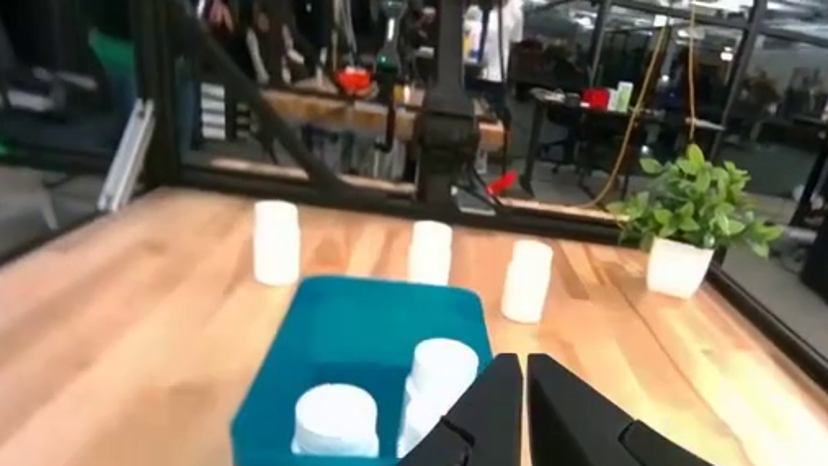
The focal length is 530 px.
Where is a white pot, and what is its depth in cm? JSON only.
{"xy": [676, 268], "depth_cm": 59.4}
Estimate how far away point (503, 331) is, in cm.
48.4
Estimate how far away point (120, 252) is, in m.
0.496
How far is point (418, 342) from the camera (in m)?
0.393
